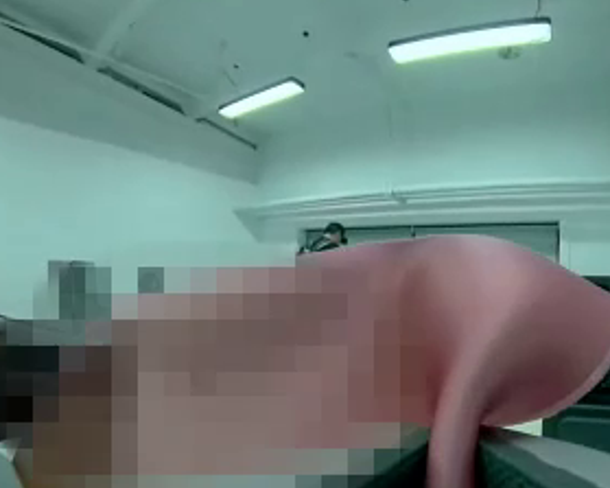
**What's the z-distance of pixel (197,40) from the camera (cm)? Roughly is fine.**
339 centimetres

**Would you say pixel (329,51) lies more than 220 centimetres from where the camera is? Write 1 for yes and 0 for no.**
1

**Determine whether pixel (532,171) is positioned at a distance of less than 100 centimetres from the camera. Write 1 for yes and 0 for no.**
0

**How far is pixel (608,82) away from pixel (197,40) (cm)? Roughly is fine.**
417 centimetres

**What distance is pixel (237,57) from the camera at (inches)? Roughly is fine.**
142 inches

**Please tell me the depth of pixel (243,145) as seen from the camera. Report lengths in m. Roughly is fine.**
5.42 metres

